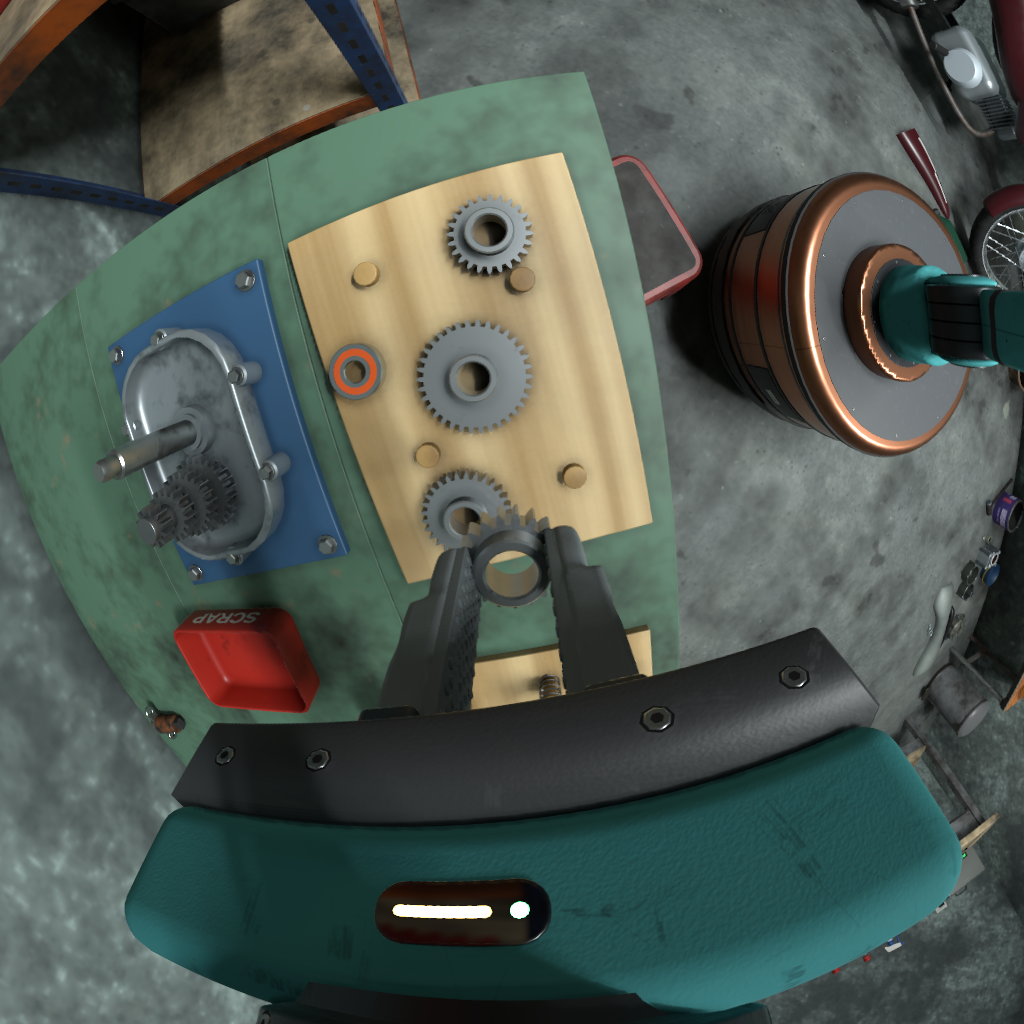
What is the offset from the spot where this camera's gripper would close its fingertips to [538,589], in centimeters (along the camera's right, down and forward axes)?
(0.9, 0.8, -0.5)

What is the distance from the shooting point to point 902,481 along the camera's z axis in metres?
1.17

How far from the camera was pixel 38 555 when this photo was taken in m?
0.29

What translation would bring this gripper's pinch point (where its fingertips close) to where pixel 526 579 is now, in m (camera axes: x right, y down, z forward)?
(0.005, 0.006, 0.004)

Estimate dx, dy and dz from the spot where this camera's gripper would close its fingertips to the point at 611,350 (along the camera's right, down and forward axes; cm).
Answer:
(5.5, -10.7, 8.5)

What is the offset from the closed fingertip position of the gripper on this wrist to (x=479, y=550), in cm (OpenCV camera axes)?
(-1.0, -0.5, -0.7)

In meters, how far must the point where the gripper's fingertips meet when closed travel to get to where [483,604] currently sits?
0.17

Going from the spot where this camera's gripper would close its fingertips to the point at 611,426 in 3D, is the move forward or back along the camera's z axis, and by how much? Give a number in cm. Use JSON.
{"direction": "forward", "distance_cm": 10.2}

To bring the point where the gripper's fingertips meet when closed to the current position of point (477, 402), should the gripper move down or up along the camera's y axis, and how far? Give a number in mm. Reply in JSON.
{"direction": "up", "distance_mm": 76}

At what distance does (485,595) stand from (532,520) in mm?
29

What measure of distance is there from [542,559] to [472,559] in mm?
25

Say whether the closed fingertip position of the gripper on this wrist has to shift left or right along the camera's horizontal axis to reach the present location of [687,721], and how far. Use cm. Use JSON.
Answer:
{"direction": "right", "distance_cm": 2.3}

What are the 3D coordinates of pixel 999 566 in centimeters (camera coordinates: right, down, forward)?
(237.6, 26.6, 126.5)

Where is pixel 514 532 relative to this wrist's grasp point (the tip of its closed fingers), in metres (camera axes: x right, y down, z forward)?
(0.001, -0.011, -0.007)

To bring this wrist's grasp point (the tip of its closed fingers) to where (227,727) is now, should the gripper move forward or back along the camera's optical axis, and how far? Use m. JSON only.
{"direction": "back", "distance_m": 0.085}

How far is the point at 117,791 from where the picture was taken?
11.82 inches

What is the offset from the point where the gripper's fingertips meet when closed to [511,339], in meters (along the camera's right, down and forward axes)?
(0.000, -0.108, 0.074)

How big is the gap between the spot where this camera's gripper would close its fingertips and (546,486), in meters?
0.12

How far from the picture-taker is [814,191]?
53.9 cm

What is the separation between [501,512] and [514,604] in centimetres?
3.1
